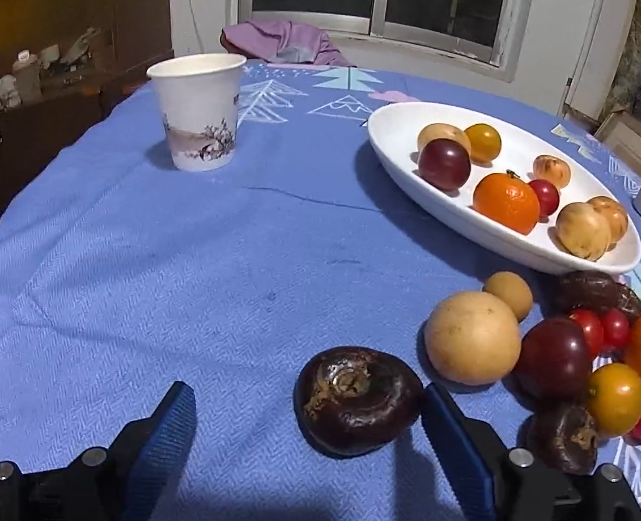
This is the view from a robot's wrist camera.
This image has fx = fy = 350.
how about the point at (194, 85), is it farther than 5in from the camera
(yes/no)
yes
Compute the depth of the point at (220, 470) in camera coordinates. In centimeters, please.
10.5cm
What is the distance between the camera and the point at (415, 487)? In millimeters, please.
106mm
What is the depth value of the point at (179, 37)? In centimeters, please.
110.0cm
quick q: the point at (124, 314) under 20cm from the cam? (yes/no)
yes
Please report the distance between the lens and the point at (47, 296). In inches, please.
5.7in
